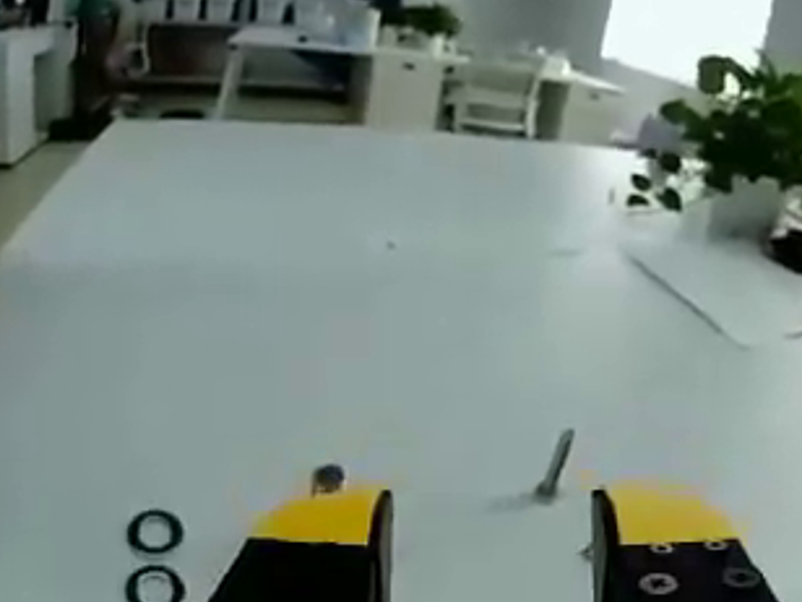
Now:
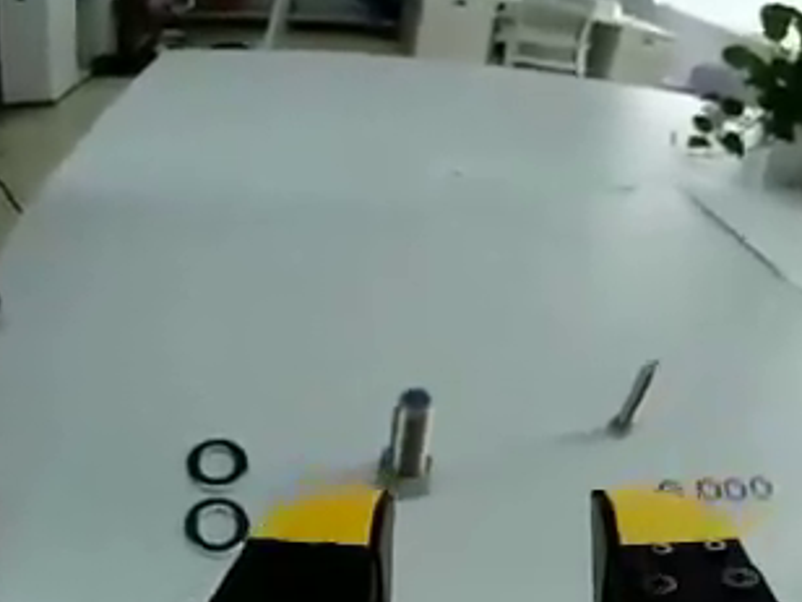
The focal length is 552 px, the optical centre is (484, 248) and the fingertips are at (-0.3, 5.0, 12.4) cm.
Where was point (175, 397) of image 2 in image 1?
[118, 468]
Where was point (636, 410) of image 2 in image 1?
[560, 477]
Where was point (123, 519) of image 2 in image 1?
[70, 583]
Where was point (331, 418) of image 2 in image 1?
[263, 488]
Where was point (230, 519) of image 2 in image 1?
[166, 585]
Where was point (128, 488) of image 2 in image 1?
[76, 554]
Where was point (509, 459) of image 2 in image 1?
[438, 526]
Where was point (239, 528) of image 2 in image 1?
[174, 593]
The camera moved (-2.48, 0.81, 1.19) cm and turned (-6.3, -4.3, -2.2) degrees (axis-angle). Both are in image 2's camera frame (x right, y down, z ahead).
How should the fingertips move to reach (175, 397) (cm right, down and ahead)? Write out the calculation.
In image 1: (118, 468)
Lens distortion: too large to triangulate
Depth: about 30.1 cm
Right of the camera: about -19.5 cm
Down from the camera: about 9.4 cm
Offset = (right, down, depth) - fingertips = (-19.5, 9.4, 30.1) - (-0.3, 5.0, 12.4) = (-19.2, 4.4, 17.7) cm
If I closed now, would that point be between the fingertips? no
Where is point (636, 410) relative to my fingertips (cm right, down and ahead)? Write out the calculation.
In image 1: (560, 477)
Lens distortion: too large to triangulate
Depth: about 34.1 cm
Right of the camera: about 10.0 cm
Down from the camera: about 10.6 cm
Offset = (right, down, depth) - fingertips = (10.0, 10.6, 34.1) - (-0.3, 5.0, 12.4) = (10.3, 5.6, 21.7) cm
If I closed now, would that point be between the fingertips? no
